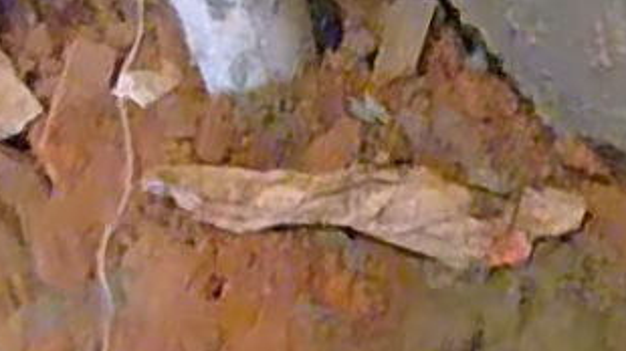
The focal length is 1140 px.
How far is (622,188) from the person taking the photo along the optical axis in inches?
30.09

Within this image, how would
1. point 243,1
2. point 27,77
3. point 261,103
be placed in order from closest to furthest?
point 243,1 < point 261,103 < point 27,77

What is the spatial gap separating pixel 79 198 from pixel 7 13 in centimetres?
17.1

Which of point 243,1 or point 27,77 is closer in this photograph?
point 243,1

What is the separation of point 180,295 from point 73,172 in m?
0.161

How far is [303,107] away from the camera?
0.818m

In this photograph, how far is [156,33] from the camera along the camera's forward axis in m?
0.924

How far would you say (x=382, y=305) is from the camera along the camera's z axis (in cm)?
76.9

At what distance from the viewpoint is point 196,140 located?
2.619 feet

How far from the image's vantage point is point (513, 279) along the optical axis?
780 mm

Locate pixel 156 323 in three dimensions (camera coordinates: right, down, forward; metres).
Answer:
(-0.102, 0.097, 0.764)

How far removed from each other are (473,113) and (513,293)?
0.140 metres

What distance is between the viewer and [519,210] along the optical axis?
0.797 meters

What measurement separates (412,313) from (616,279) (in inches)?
5.65

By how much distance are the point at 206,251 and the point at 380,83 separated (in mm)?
187

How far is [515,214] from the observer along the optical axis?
0.795 m

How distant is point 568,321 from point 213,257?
241 millimetres

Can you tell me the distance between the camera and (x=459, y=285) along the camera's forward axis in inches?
30.63

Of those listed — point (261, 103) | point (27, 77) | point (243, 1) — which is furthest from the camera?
point (27, 77)

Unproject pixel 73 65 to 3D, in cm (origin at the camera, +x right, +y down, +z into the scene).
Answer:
(-18.8, -8.7, 91.3)

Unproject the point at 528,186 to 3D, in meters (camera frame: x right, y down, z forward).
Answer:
(0.152, 0.008, 0.802)

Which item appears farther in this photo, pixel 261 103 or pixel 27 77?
pixel 27 77

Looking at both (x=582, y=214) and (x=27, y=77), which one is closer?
(x=582, y=214)
